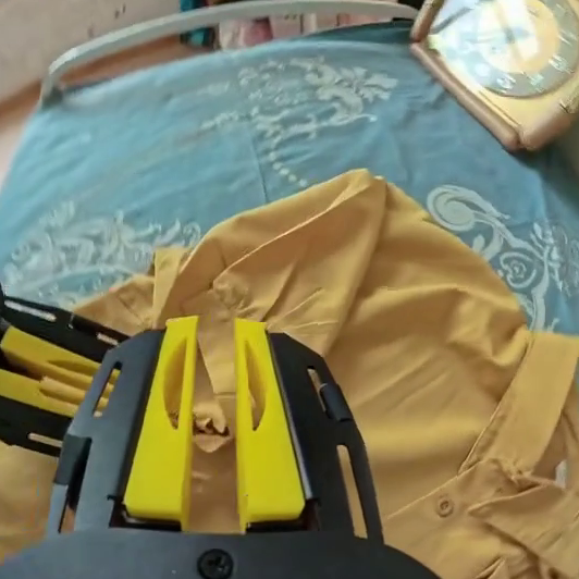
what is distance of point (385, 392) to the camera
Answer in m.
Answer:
0.234 m.
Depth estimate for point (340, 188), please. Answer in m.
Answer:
0.317 m.
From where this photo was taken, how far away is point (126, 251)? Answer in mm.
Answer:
296 mm.
